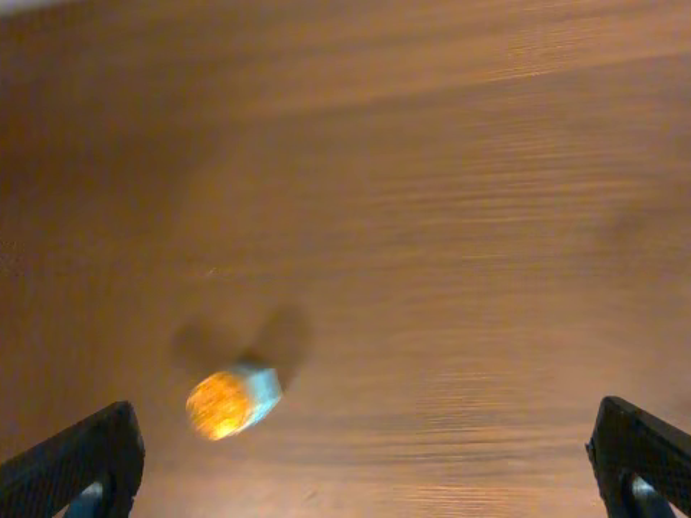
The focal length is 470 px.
[request] For this image, determine the depth of the point at 143,176.
[reply] 40.4 centimeters.
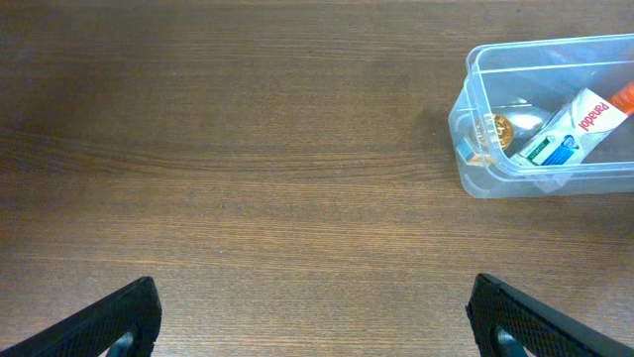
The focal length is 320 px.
[request] For this image, determine the depth of the point at 441,23.
[reply] 44.1 centimeters.
